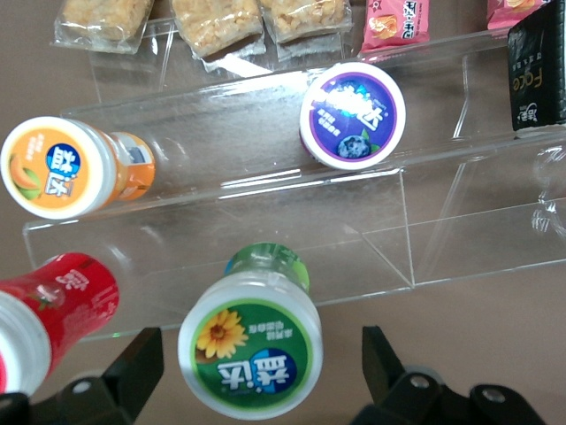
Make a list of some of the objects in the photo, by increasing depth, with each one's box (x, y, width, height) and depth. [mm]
red bottle: [0, 253, 119, 142]; 148 mm
black snack box: [508, 0, 58, 131]; 212 mm
pink snack packet: [361, 0, 69, 52]; 269 mm
clear wrapped rice cracker: [53, 0, 101, 54]; 277 mm
clear wrapped rice cracker: [260, 0, 93, 43]; 278 mm
clear wrapped rice cracker: [171, 0, 92, 58]; 283 mm
clear plastic display rack: [24, 32, 542, 305]; 347 mm

